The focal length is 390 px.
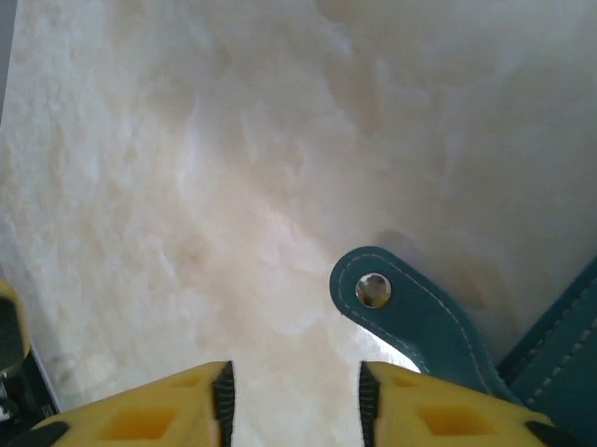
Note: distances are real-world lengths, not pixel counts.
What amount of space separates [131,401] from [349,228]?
7.6cm

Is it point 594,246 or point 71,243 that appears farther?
point 71,243

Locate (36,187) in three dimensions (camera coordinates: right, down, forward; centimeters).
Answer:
(-19.6, -2.7, 29.1)

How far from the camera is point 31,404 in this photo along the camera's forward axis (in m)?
0.293

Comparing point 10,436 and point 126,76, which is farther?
point 10,436

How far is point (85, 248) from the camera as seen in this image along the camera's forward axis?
242 millimetres

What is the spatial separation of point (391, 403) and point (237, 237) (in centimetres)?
9.7

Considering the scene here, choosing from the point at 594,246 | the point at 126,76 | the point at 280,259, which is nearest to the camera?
the point at 594,246

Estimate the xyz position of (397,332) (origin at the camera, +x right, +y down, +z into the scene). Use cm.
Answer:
(2.6, 2.8, 10.1)

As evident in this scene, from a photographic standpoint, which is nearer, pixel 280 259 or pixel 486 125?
pixel 486 125

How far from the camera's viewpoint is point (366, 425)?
8.9cm

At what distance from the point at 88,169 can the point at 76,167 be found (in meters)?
0.017

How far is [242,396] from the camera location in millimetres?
157

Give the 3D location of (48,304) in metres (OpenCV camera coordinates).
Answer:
(-0.187, 0.060, 0.288)

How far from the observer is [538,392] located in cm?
8.1

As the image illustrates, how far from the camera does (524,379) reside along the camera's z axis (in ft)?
0.277

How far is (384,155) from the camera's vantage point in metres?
0.114

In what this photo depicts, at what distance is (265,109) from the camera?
0.465 ft

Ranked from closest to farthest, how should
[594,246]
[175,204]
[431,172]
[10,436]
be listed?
1. [594,246]
2. [431,172]
3. [175,204]
4. [10,436]

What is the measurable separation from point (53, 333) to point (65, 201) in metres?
0.104

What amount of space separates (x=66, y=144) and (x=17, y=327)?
0.213 m

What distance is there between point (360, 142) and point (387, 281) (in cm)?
4.2

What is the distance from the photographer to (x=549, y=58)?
0.088 m
